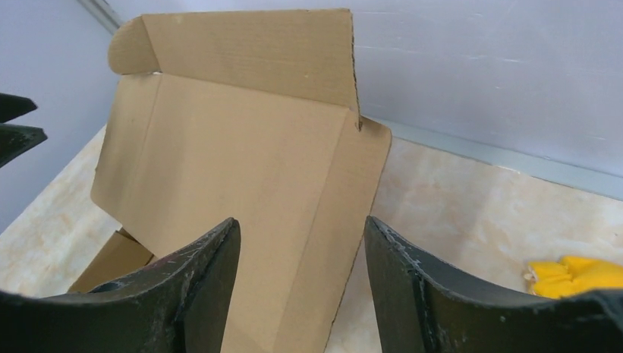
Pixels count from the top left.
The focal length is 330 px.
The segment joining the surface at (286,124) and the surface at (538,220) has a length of 216 mm.
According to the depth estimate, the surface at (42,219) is 578 mm from the camera.
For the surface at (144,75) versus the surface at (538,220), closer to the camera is the surface at (538,220).
